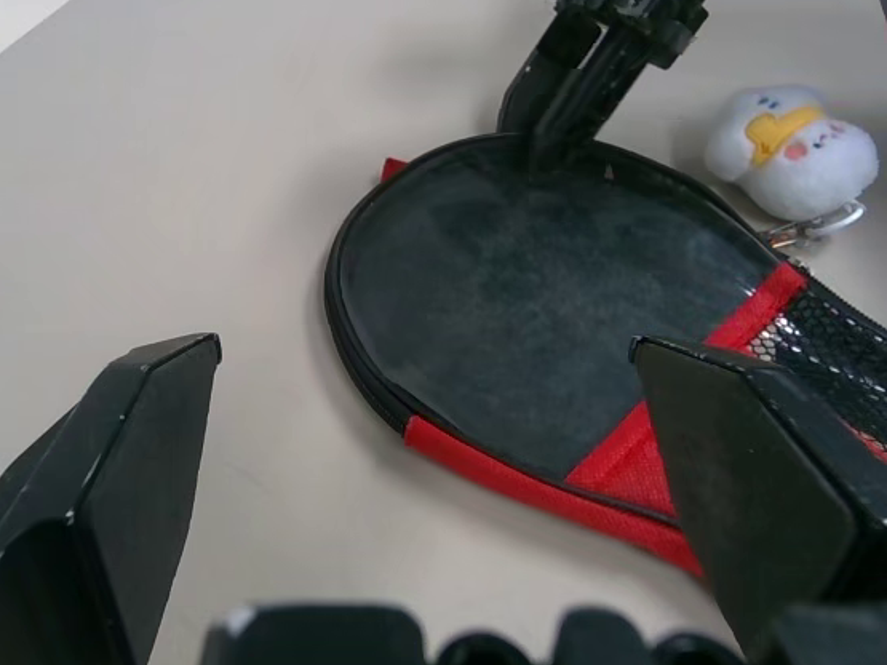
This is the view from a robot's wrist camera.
How far do you reckon the black fabric at <497, 290> is from the small white plush toy at <799, 162>?
13.6 cm

wondering how long the small white plush toy is
6.6 cm

Could you tell me whether the small white plush toy would fit into a gap 6.9 cm wide? Answer yes or no.
Yes

